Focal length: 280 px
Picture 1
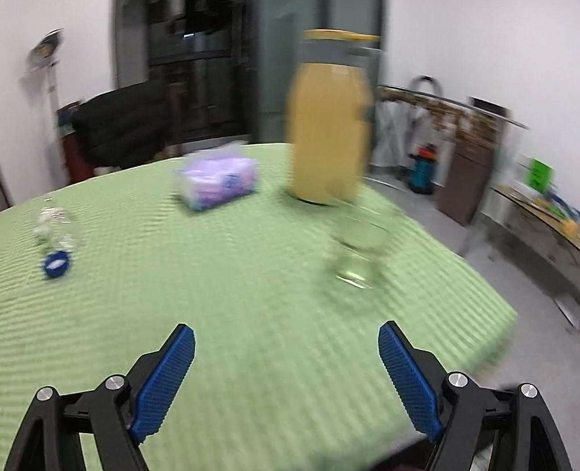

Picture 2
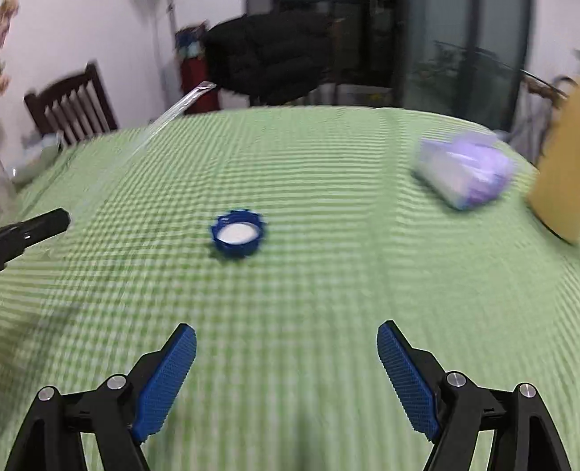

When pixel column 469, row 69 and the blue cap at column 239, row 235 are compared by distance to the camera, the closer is the blue cap at column 239, row 235.
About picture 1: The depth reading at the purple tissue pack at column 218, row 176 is 44.5 centimetres.
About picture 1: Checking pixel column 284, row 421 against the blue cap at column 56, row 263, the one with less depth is pixel column 284, row 421.
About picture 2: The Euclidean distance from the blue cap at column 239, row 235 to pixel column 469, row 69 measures 231.6 centimetres.
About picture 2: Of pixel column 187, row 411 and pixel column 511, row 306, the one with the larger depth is pixel column 511, row 306.
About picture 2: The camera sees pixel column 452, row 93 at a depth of 168.7 centimetres.
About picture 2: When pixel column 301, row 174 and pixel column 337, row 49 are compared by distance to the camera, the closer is pixel column 301, row 174.
